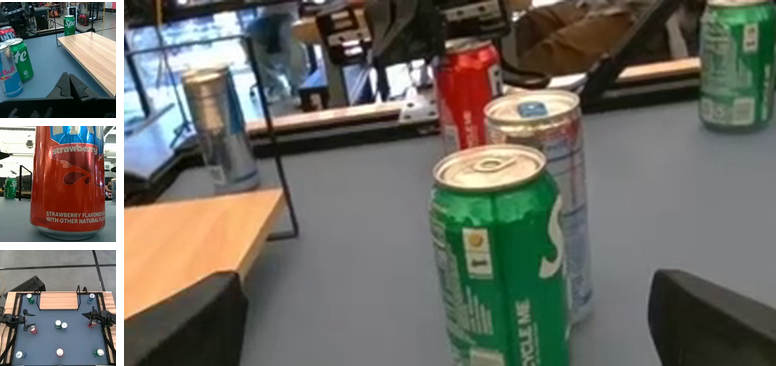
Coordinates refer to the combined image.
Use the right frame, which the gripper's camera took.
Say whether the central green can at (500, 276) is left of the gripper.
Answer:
No.
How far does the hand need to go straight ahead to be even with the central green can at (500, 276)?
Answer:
About 0.169 m.
